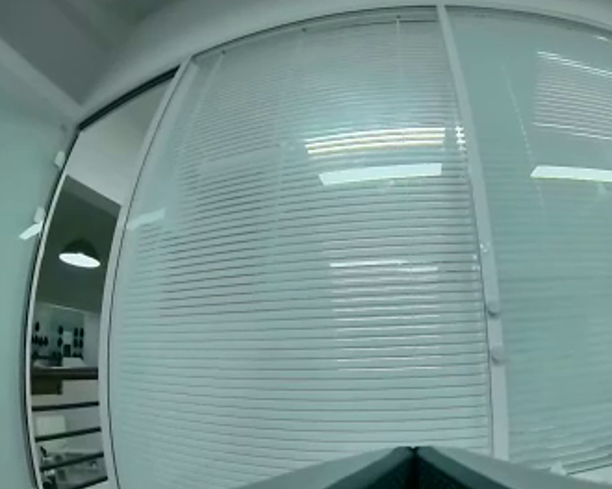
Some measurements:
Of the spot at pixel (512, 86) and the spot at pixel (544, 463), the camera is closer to the spot at pixel (544, 463).
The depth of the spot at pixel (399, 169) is twenty-seven inches.
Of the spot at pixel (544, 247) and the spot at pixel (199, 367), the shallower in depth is the spot at pixel (544, 247).
